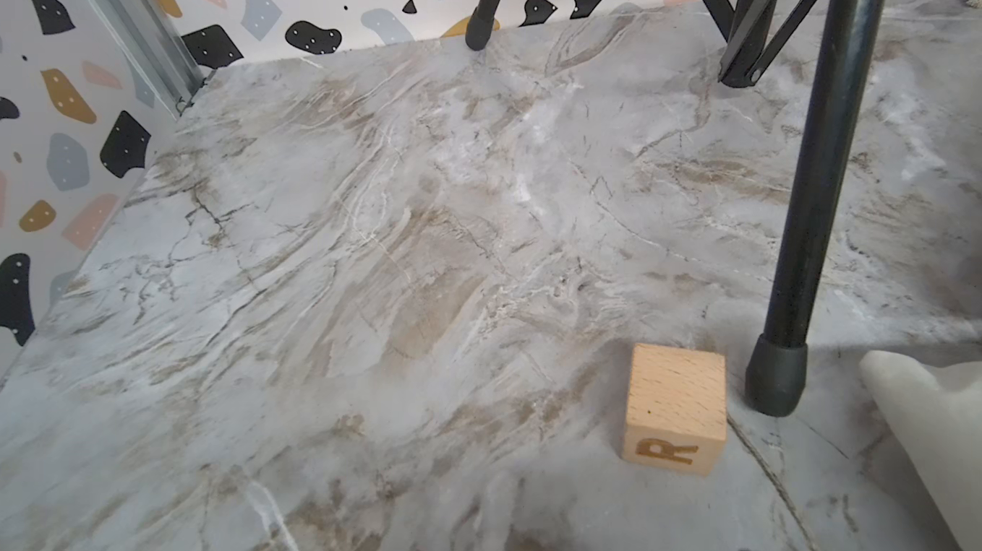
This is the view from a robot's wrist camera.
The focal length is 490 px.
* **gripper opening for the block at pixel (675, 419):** 0.029 meters
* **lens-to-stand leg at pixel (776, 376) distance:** 0.161 meters
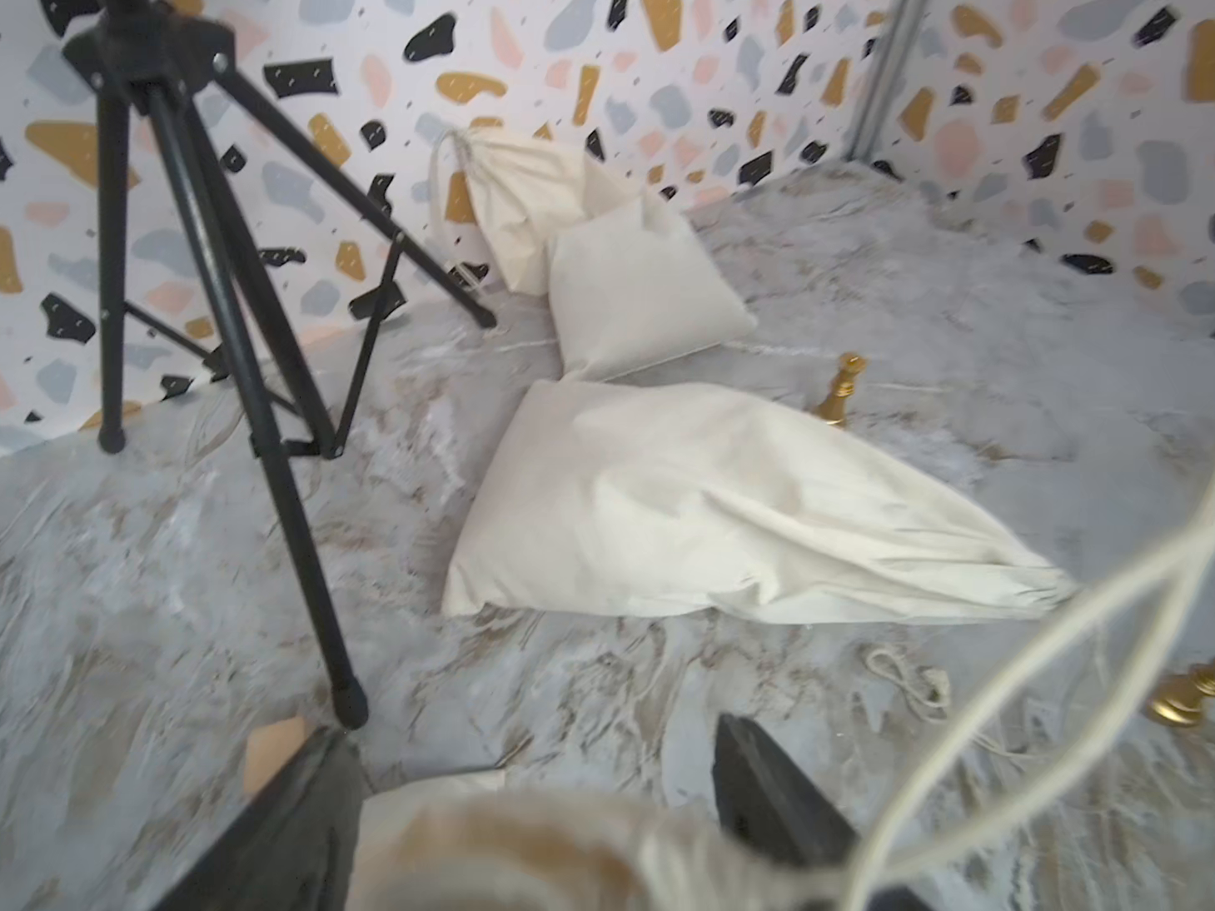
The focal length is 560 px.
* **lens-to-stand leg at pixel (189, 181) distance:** 0.232 meters
